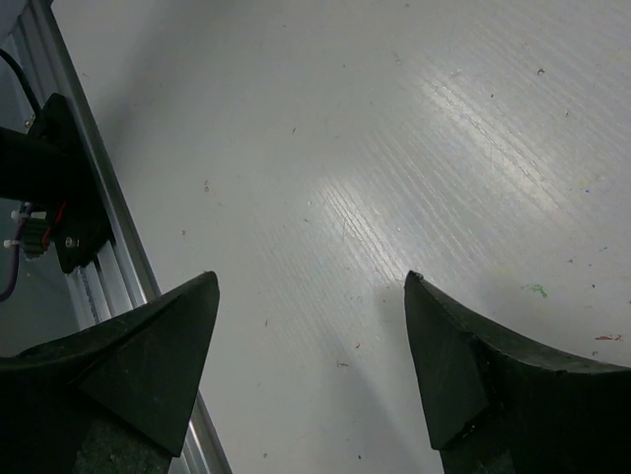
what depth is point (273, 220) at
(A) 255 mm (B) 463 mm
A
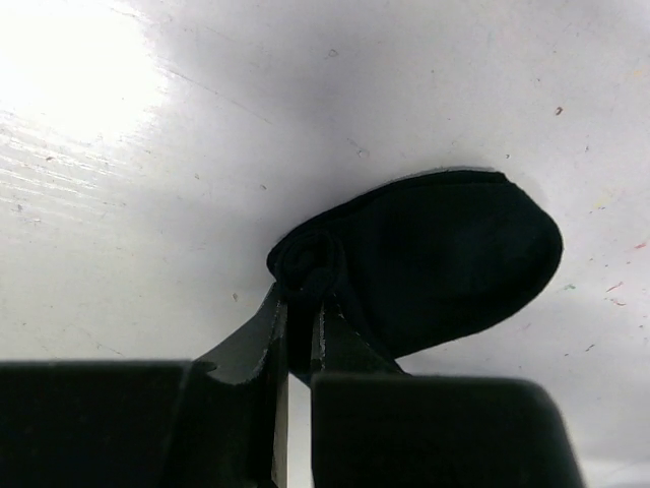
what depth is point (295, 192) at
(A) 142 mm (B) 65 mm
A
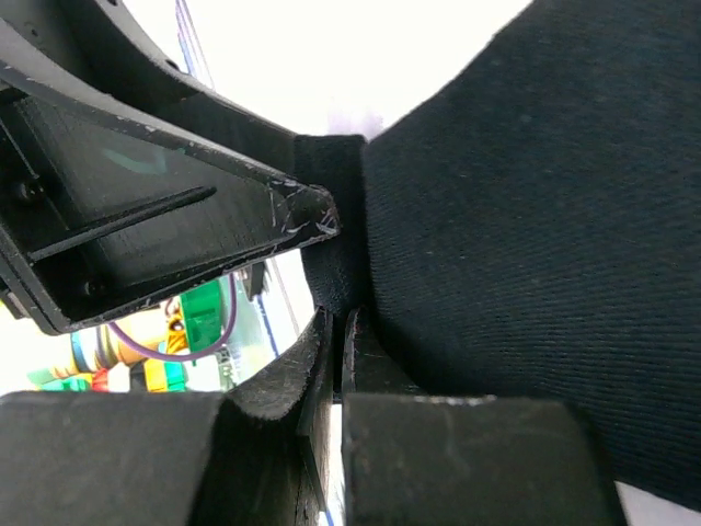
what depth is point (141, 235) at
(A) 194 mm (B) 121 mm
B
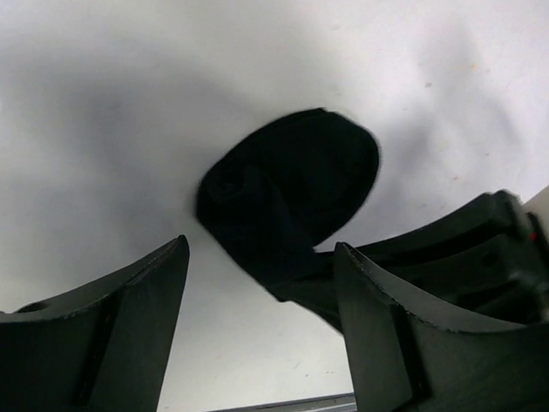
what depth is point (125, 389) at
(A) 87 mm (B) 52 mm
A
